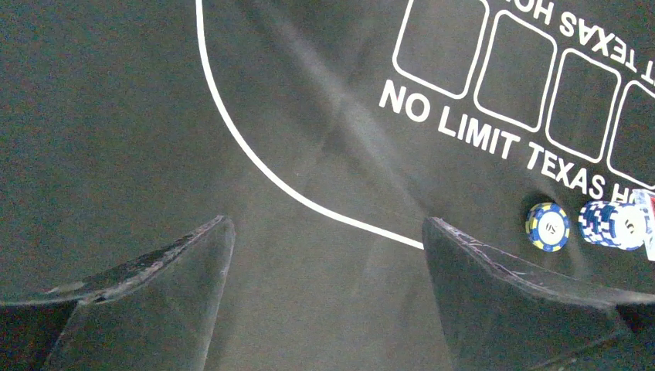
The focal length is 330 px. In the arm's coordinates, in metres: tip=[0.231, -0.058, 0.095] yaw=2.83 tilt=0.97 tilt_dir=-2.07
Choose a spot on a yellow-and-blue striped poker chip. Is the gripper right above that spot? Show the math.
Yellow-and-blue striped poker chip: at (547, 227)
Spot straight below the gripper: (293, 218)
Gap right in the image ~ 0.217 m
Gap up in the image ~ -0.010 m
Image right, in the arm's axes = (cos(yaw), sin(yaw)) = (cos(2.83), sin(2.83)) = (-0.952, 0.307)
Image up, in the arm's axes = (-sin(yaw), cos(yaw)) = (-0.307, -0.952)
Move = gap right * image right + gap up * image up = 0.217 * (-0.952, 0.307) + (-0.010) * (-0.307, -0.952) = (-0.204, 0.076) m
New position = tip + move = (0.231, -0.058) + (-0.204, 0.076) = (0.027, 0.018) m
Distance to move = sqrt((-0.204)**2 + 0.076**2) = 0.218 m
Lined up (within 0.02 m)? 0.218 >= 0.02, so no
